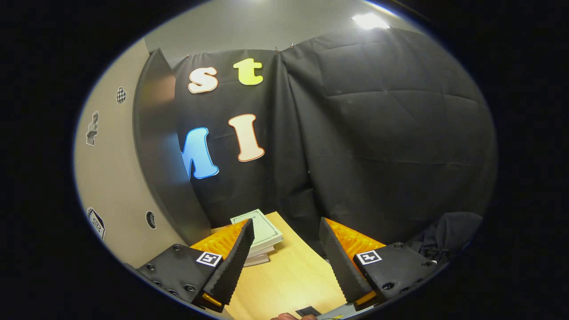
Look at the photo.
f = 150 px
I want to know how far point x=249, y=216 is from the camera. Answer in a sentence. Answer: Point x=249, y=216 sits about 64.5 centimeters away.
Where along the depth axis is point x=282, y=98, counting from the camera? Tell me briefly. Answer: Roughly 79.5 centimeters.
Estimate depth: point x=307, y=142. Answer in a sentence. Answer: The camera is 76.3 centimeters from point x=307, y=142.
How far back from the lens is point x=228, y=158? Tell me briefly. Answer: Maybe 75.7 centimeters.
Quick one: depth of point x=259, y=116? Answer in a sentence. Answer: Point x=259, y=116 sits about 80.7 centimeters away.
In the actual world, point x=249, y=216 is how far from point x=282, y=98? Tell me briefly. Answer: About 78.5 centimeters, straight-line.
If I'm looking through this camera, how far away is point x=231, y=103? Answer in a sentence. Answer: I'd estimate 72.4 centimeters.
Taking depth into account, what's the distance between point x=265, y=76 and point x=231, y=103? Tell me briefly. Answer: Around 32.5 centimeters, point to point.
